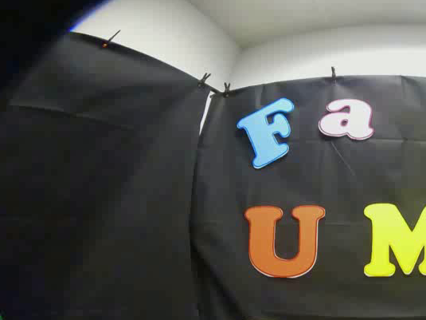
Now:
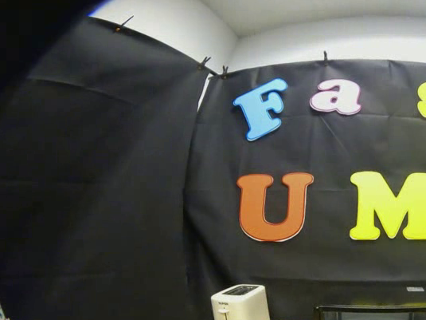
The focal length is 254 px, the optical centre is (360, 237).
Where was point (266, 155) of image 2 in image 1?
[274, 185]
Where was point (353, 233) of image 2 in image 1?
[368, 269]
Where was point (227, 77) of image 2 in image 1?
[229, 95]
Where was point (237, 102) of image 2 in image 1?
[241, 125]
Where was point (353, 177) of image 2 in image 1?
[367, 210]
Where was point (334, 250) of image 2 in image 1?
[348, 287]
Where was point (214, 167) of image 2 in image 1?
[220, 196]
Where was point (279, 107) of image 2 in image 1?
[285, 131]
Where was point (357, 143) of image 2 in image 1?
[369, 171]
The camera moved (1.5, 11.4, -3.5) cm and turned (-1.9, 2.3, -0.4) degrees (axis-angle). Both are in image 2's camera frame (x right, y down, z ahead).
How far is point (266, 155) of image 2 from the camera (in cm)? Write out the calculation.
Same point in image 1: (274, 185)
Lens distortion: too large to triangulate
Depth by eye ≈ 91.8 cm
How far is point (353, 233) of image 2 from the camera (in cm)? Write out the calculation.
Same point in image 1: (368, 269)
Lens distortion: too large to triangulate
Depth by eye ≈ 92.1 cm
